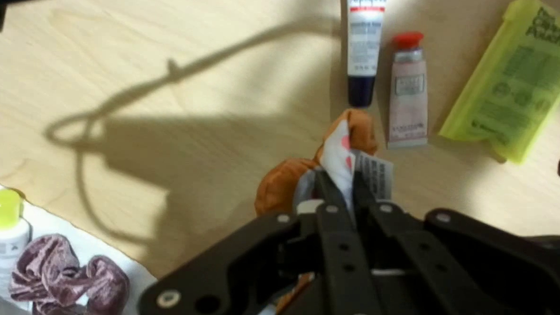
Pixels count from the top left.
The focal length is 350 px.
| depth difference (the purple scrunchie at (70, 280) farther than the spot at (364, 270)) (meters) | 0.204 |
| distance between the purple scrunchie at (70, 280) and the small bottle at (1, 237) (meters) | 0.063 |
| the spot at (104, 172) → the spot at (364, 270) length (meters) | 0.256 |
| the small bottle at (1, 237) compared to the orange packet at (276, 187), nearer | orange packet |
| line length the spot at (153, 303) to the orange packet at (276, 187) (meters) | 0.094 |
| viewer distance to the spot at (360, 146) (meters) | 0.166 |
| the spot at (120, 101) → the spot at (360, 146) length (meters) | 0.189 |
